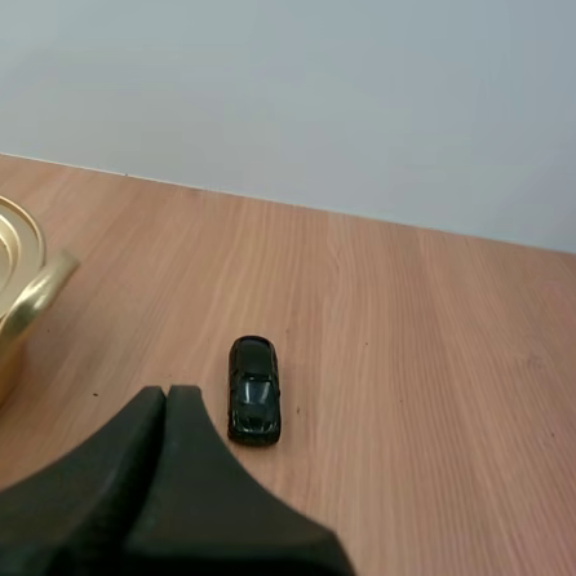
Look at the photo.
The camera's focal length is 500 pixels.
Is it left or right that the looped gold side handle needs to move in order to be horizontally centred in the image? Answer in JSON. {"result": "right"}
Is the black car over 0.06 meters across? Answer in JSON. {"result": false}
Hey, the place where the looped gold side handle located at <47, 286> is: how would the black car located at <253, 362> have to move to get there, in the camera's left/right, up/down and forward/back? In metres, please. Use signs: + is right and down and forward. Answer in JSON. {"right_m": -0.088, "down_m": -0.045, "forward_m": -0.076}
